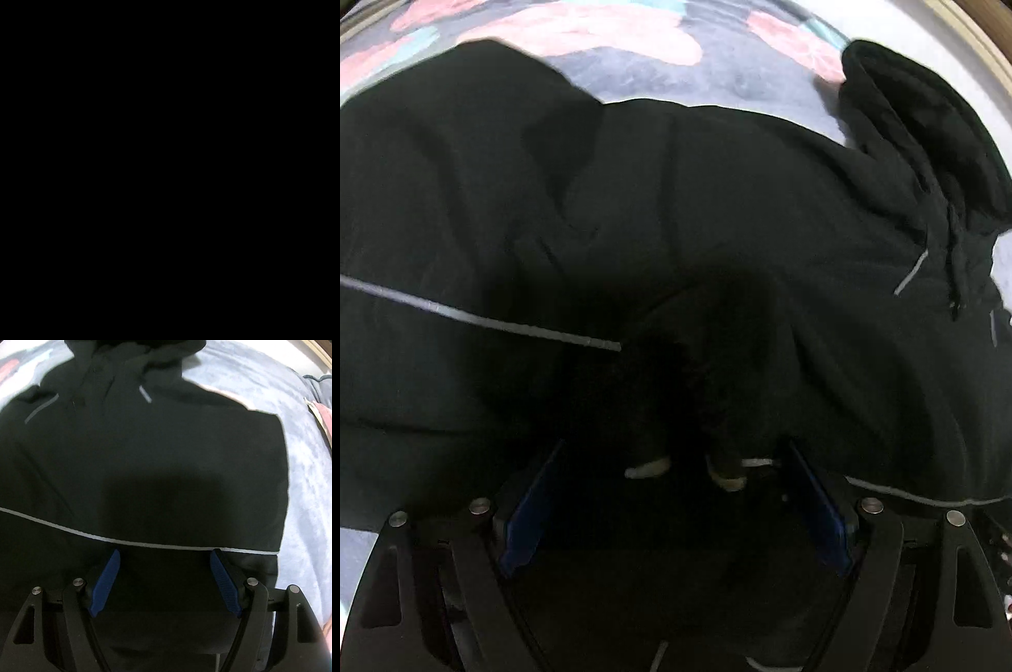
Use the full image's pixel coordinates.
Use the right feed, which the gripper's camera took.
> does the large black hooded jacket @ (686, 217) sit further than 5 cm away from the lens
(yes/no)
Yes
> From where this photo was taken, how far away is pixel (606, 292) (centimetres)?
10.5 cm
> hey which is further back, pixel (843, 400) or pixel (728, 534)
Pixel (843, 400)
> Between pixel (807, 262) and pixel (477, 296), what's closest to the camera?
Pixel (477, 296)
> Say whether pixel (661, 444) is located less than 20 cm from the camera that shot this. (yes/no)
Yes
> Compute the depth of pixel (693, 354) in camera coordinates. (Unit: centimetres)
10.1 cm
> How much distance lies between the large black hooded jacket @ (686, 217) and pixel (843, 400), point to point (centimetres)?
9.4 cm
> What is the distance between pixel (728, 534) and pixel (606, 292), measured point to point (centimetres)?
9.2 cm
